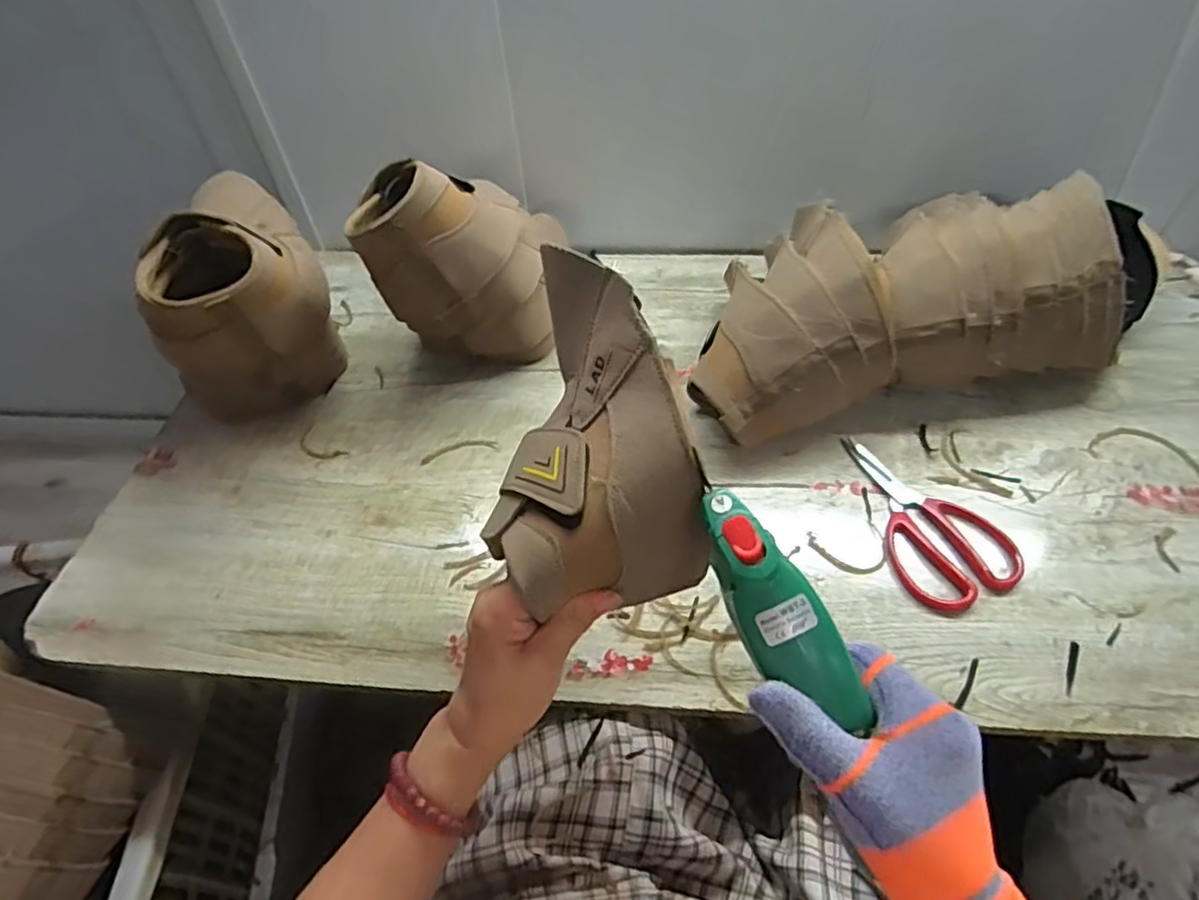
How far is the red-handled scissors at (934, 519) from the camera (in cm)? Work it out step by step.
Edge pixels: (841, 445), (1021, 554)
Physical size across the line of sight ≈ 19.2 cm
Apparent size = √((1021 - 841)² + (554 - 445)²) = 210 px
Focal length ≈ 640 px
Depth = focal length × physical size / apparent size = 640 × 19.2 / 210 = 58.5 cm
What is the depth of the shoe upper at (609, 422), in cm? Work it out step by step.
Edge pixels: (556, 245), (623, 603)
Physical size across the line of sight ≈ 21.2 cm
Apparent size = √((623 - 556)² + (603 - 245)²) = 364 px
Depth = focal length × physical size / apparent size = 640 × 21.2 / 364 = 37.3 cm
